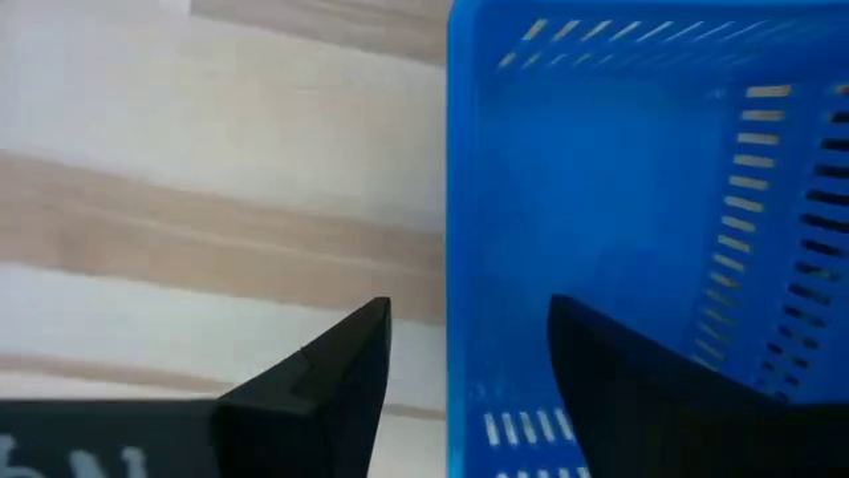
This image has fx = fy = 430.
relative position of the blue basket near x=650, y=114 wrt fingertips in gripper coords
6 centimeters to the right; 4 centimeters up; 5 centimeters forward
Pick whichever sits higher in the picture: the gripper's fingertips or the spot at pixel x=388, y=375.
the gripper's fingertips
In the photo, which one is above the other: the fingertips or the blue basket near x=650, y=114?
the blue basket near x=650, y=114
